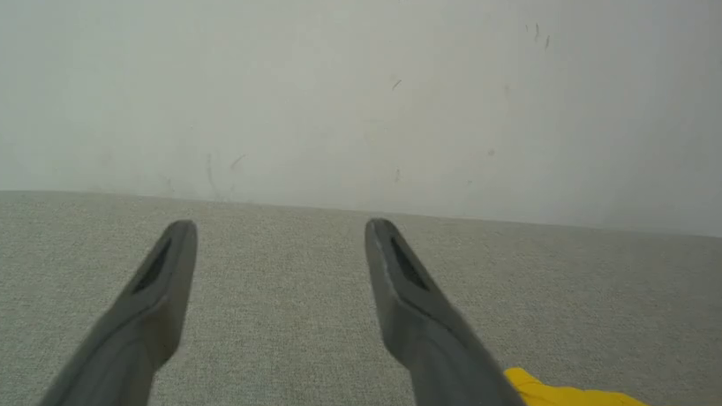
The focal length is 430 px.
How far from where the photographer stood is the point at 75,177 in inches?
21.90

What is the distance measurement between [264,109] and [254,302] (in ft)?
1.051

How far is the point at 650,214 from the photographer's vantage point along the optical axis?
687mm

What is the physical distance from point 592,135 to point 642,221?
0.564 feet

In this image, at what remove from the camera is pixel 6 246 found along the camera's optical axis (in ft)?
0.981

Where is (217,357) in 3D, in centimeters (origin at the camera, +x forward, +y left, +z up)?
(24.7, 8.2, -8.9)

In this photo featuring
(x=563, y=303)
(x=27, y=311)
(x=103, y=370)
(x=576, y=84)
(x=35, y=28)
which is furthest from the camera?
(x=576, y=84)

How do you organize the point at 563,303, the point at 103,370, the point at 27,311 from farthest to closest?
the point at 563,303, the point at 27,311, the point at 103,370

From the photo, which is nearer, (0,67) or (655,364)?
(655,364)

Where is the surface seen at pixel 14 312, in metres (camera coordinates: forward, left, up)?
(0.245, 0.215, -0.070)

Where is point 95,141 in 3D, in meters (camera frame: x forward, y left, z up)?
(0.535, 0.356, 0.081)

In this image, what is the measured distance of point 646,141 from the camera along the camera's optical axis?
629 mm

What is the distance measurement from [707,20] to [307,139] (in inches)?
20.17

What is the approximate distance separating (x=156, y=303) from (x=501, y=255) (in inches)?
13.19

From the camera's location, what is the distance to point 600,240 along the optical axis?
421 millimetres

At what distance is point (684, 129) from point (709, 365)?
1.450ft

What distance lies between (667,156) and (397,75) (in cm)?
39.6

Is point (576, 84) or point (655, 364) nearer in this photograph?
point (655, 364)

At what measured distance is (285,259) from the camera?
0.335 m

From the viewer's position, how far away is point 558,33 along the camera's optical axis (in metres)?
0.545

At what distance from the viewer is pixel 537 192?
649mm

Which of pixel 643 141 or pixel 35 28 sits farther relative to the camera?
pixel 643 141

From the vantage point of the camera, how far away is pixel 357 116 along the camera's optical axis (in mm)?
563
